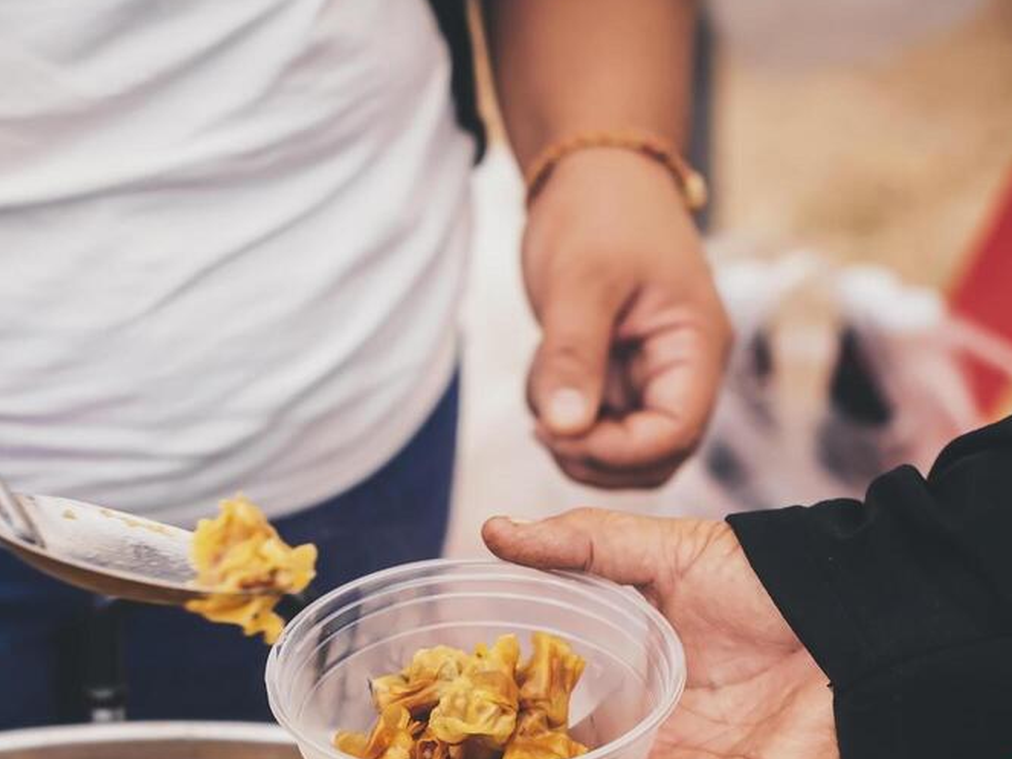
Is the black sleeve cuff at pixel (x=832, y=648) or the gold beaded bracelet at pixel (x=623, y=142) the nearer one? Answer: the black sleeve cuff
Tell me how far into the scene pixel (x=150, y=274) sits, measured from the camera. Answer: 76.0 centimetres
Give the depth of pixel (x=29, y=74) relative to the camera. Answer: 71.4 centimetres
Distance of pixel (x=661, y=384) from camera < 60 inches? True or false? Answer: true
